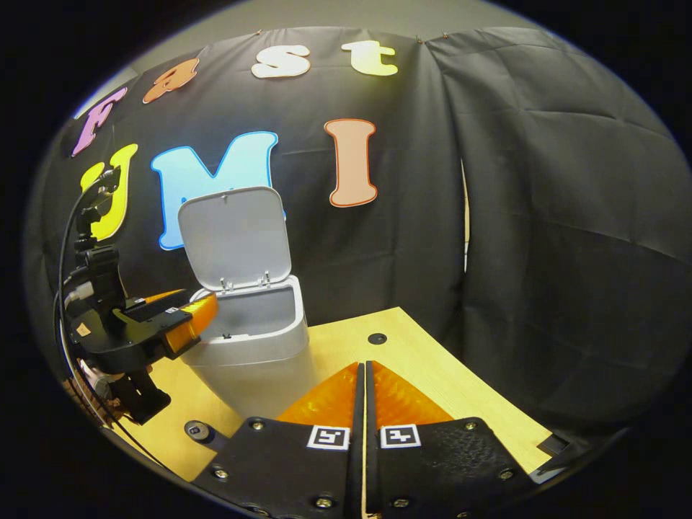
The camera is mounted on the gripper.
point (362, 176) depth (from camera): 63 centimetres.
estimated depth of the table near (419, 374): 45 centimetres.
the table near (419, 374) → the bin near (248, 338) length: 41 centimetres.
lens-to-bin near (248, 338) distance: 24 centimetres.
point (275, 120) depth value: 50 centimetres.
